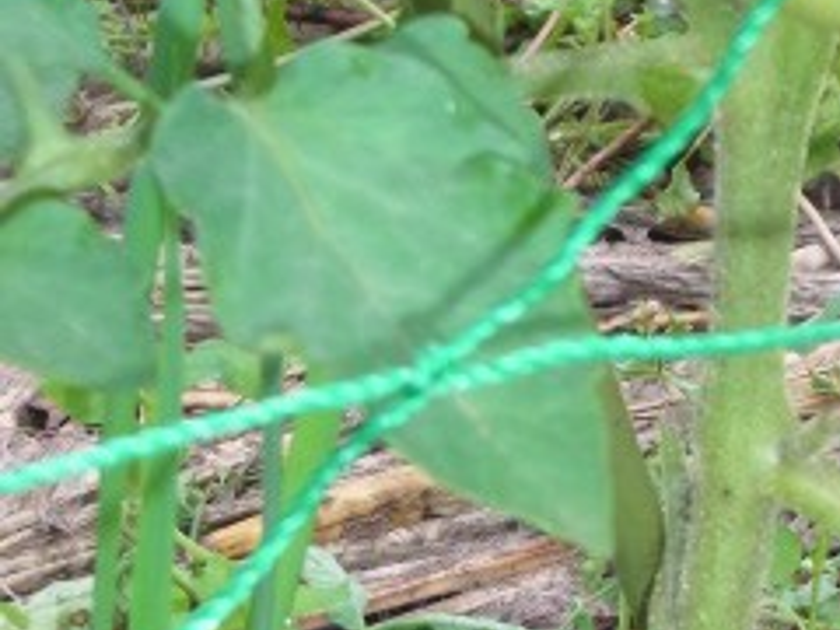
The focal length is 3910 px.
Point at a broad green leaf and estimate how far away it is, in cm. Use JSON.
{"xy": [404, 250], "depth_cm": 52.3}
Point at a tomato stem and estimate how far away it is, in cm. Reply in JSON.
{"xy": [722, 530], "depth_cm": 67.8}
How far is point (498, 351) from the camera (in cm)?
53.5
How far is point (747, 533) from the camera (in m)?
0.680
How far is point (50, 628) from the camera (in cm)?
87.3
